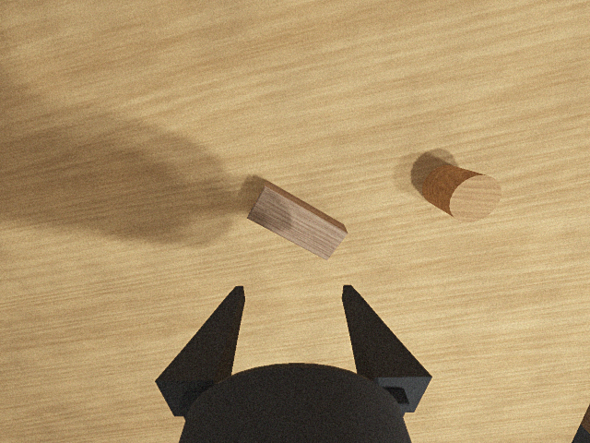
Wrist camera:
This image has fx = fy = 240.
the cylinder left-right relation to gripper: Right
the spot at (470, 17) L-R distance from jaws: Right 13 cm
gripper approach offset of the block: 7 cm
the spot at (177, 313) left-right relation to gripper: Left
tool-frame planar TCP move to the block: Right 0 cm, up 1 cm
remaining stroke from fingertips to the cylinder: 5 cm
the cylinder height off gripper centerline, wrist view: Up 4 cm
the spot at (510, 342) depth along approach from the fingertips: 7 cm
